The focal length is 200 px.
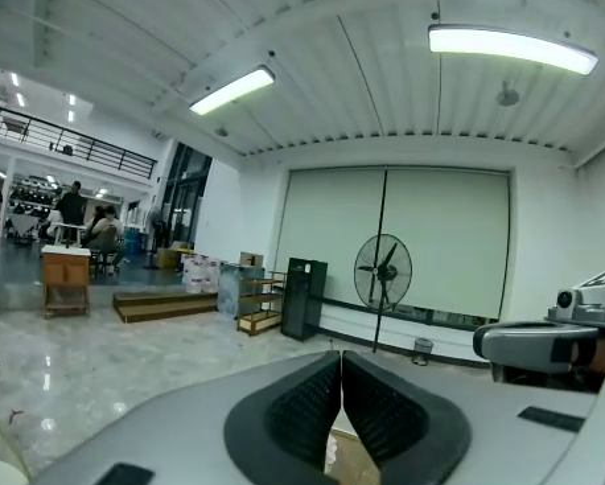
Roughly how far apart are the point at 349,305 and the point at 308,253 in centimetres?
107.4

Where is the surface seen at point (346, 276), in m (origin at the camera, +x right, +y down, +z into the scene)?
(0.649, 0.513, 2.877)

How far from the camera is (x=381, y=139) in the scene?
8.385 feet

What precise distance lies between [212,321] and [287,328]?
1.11m

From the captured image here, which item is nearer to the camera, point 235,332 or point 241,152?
point 235,332

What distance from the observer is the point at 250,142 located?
11.237 ft

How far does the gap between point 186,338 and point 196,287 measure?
1.40 metres

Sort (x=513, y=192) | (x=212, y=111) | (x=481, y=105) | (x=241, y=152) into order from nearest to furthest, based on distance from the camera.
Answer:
(x=481, y=105)
(x=513, y=192)
(x=212, y=111)
(x=241, y=152)

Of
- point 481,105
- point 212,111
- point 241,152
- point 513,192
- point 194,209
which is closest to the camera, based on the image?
point 481,105

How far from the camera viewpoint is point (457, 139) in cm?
198.7

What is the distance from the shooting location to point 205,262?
11.758ft

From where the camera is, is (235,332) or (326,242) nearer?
(235,332)

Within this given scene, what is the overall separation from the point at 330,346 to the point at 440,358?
55.66 inches

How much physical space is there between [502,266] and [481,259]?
306 millimetres

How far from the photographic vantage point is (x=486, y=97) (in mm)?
1222

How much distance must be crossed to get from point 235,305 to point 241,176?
8.637ft

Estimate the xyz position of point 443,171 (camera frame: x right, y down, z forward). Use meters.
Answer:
(1.932, -1.047, 2.298)

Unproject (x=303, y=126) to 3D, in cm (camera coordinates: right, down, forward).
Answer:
(-3.5, -168.9, 271.6)

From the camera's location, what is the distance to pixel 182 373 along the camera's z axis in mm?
1453

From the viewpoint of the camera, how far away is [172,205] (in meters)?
5.92

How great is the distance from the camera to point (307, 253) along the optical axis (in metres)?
3.28

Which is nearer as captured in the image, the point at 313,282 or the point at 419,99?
the point at 419,99

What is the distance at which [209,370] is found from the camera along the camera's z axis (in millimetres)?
1572
